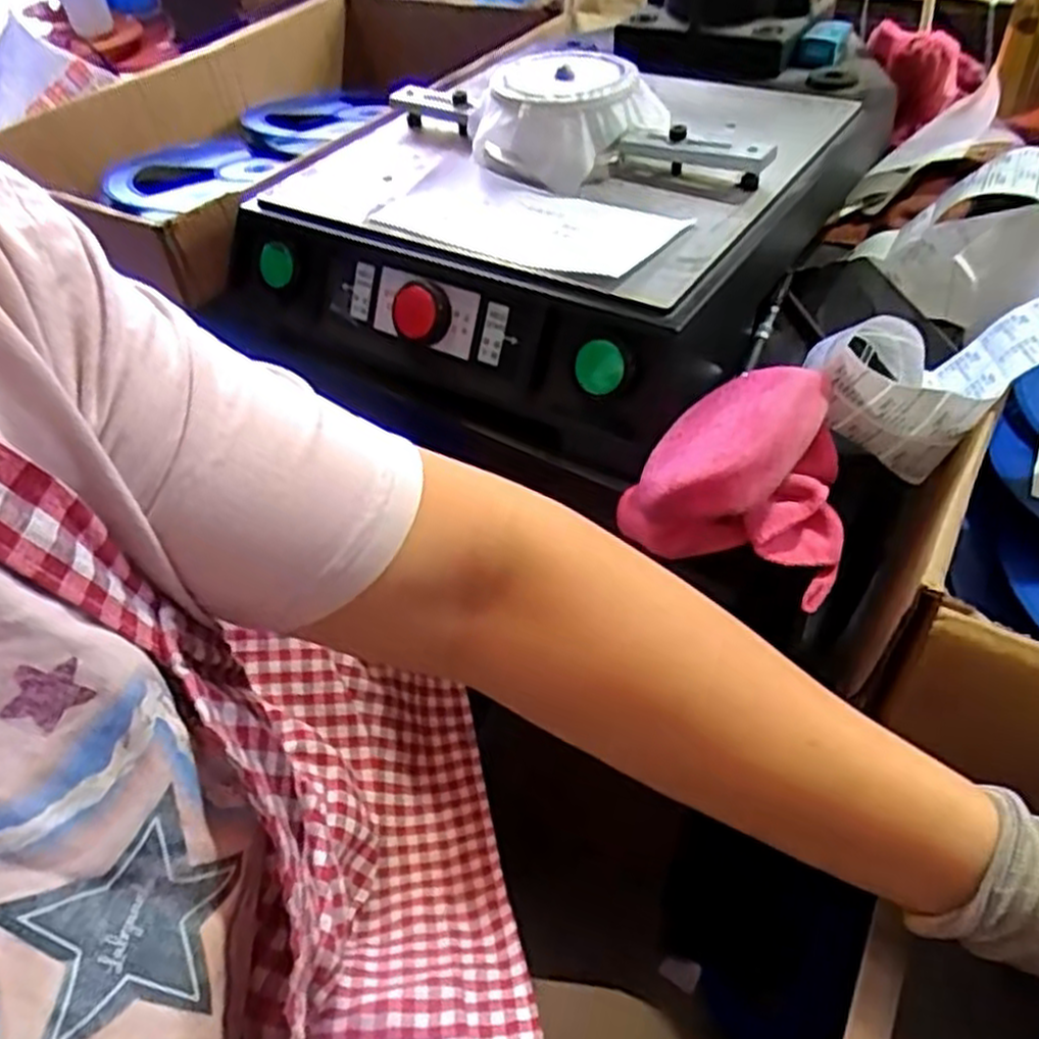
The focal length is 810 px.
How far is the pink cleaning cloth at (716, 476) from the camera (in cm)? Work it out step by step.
Opposite edges: (803, 368), (804, 613)
Physical size: about 14.0 cm
Size in pixels = sqrt((804 - 803)^2 + (613 - 368)^2) = 245 px
Depth = focal length * physical size / size in pixels = 810 * 14.0 / 245 = 46.3 cm
